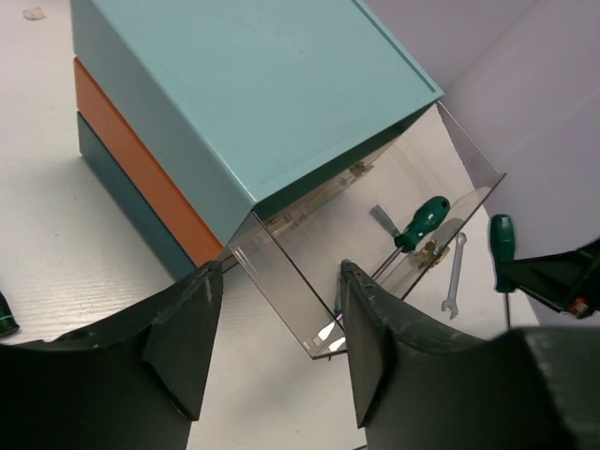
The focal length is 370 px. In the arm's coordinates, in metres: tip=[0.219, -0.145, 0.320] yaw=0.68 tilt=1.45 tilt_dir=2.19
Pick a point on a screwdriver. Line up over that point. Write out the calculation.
Screwdriver: at (502, 241)
Where the gripper would land: (154, 381)
Error right in the picture ~ 0.344 m
Error up in the picture ~ 0.155 m
Picture right, in the arm's axes = (cos(yaw), sin(yaw)) = (cos(0.68), sin(0.68)) = (0.778, 0.629)
Picture up, in the arm's axes = (-sin(yaw), cos(yaw)) = (-0.629, 0.778)
Move = error right * picture right + error up * picture up = 0.344 * (0.778, 0.629) + 0.155 * (-0.629, 0.778) = (0.170, 0.337) m
Goal = tip + move = (0.219, -0.145) + (0.170, 0.337) = (0.389, 0.192) m
Length of the move = sqrt(0.170**2 + 0.337**2) = 0.377 m
Lined up before moving (within 0.02 m)? 0.377 >= 0.02, so no
